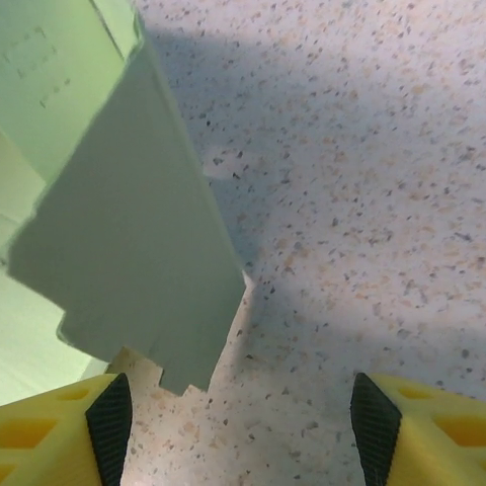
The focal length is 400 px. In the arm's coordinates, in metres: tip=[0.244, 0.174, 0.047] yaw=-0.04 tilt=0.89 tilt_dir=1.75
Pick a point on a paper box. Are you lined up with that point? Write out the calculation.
Paper box: pixel (73, 181)
Where the gripper would land if lowered straight down: (274, 400)
Offset right in the picture ≈ -0.014 m
Offset up in the picture ≈ 0.030 m
Picture right, in the arm's axes = (cos(yaw), sin(yaw)) = (cos(-0.04), sin(-0.04)) = (0.999, -0.040)
Picture up, in the arm's axes = (-sin(yaw), cos(yaw)) = (0.040, 0.999)
Move = offset right × picture right + offset up × picture up = -0.014 × (0.999, -0.040) + 0.030 × (0.040, 0.999) = (-0.013, 0.031) m
Goal = tip + move = (0.244, 0.174) + (-0.013, 0.031) = (0.231, 0.205) m
Length of the move = √((-0.013)² + 0.031²) = 0.034 m
Lined up (within 0.02 m)? 0.034 ≥ 0.02, so no
